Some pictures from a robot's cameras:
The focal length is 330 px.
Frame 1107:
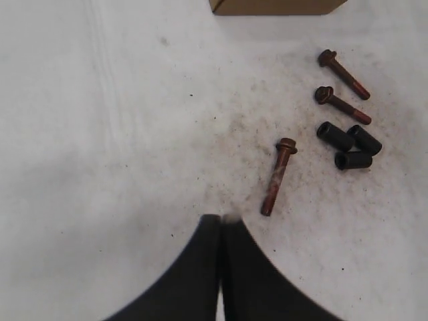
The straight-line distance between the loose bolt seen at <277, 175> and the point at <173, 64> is 137 mm.
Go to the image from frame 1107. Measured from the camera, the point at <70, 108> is 248 mm away.
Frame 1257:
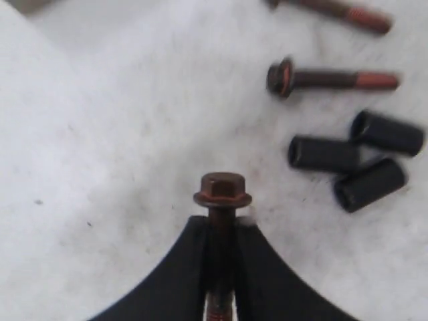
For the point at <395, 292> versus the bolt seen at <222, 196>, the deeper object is the point at <395, 292>.
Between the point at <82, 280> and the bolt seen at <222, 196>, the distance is 117 mm.
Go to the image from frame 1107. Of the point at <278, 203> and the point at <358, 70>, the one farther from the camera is the point at <358, 70>.
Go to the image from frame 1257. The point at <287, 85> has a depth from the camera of 173 mm.
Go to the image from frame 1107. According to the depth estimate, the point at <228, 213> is 278 mm from the camera.
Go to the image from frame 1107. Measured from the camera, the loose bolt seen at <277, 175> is 299 mm away.
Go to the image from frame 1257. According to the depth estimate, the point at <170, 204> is 182 mm from the camera.
